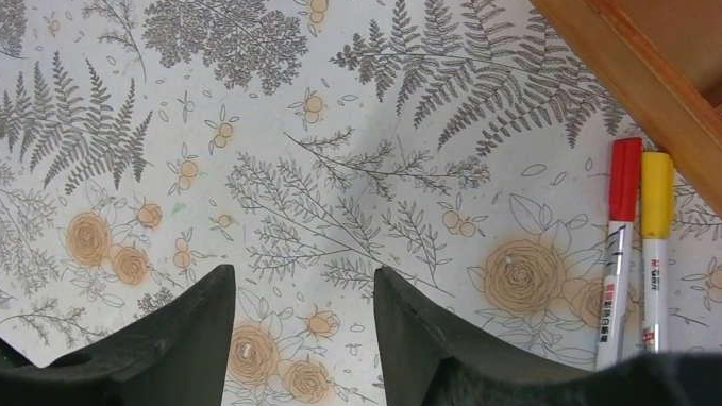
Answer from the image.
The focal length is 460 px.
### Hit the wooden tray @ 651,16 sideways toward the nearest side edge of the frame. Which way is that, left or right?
right

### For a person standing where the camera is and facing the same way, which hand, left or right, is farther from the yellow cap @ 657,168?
left

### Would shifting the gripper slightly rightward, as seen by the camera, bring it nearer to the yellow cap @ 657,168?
yes

